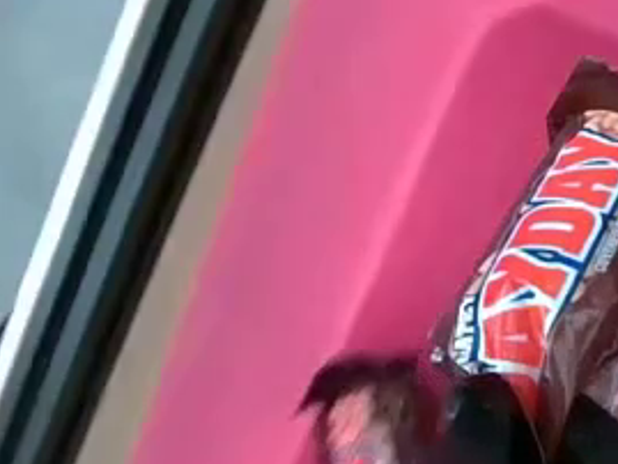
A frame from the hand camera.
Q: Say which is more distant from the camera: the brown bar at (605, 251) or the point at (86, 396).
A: point at (86, 396)
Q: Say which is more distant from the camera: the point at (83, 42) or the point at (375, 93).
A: point at (83, 42)
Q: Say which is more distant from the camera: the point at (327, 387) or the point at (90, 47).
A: point at (90, 47)
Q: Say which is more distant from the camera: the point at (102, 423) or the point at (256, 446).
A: point at (102, 423)
